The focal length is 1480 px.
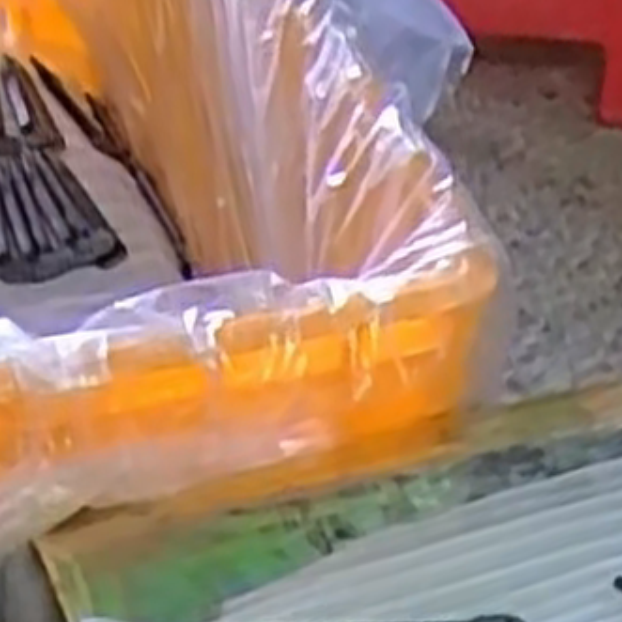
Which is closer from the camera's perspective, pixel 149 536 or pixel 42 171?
pixel 149 536

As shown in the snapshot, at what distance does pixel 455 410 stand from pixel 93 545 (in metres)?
0.141

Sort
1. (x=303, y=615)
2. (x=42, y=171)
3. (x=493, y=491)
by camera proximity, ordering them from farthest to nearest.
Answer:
(x=42, y=171) → (x=493, y=491) → (x=303, y=615)

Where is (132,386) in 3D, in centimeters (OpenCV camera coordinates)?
(-5.5, 2.3, 45.1)

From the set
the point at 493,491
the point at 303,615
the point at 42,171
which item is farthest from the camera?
the point at 42,171

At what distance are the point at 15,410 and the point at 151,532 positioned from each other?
0.055 m

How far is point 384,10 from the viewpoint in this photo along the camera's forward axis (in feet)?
2.540

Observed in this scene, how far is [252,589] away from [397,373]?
98mm

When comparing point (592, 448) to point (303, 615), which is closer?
point (303, 615)

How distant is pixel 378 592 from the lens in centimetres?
42.9

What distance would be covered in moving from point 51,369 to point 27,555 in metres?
0.056

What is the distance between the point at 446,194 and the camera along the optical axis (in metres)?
0.515

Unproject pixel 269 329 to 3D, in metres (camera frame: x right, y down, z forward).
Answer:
(-0.013, 0.006, 0.464)

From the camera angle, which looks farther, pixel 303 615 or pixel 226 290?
pixel 226 290

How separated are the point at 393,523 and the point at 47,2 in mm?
462

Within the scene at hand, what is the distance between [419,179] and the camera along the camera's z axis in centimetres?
52.2

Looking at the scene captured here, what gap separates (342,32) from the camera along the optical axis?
0.588 metres

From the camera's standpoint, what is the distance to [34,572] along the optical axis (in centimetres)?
42.7

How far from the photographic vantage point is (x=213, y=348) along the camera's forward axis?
1.488 ft

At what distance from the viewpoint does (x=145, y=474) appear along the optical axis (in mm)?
466

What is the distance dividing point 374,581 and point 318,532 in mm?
26

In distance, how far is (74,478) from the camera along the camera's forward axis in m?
0.450

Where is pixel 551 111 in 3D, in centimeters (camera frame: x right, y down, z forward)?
(23.9, -19.7, 152.3)
